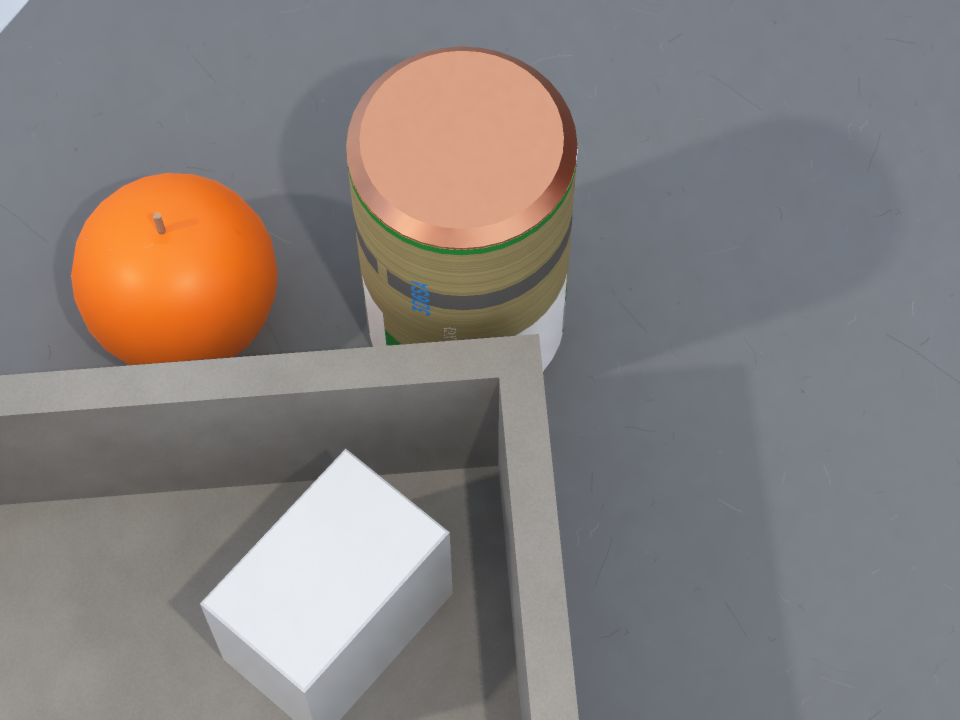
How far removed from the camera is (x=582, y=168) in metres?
0.728

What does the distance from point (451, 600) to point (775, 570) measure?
0.104 m

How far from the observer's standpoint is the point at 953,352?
2.292 ft

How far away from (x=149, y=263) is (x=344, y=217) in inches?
3.70

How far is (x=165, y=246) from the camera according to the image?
0.648 meters

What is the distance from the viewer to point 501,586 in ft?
2.175

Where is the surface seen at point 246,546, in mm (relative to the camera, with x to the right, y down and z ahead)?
(-75, 60, 669)

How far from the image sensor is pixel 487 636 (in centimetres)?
65.6

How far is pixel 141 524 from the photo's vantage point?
2.204ft

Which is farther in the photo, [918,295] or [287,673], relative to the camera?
[918,295]

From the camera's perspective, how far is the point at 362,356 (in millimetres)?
617

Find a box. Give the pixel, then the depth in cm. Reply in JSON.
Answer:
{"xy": [331, 592], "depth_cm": 60.0}

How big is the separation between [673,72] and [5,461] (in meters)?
0.272

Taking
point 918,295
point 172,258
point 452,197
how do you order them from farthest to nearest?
point 918,295 > point 172,258 > point 452,197

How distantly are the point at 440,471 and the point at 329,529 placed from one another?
7.8 cm

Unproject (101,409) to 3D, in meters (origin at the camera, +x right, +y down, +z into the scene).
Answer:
(-0.111, 0.014, 0.611)

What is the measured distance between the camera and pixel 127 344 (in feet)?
2.158

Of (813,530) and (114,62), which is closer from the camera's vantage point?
(813,530)
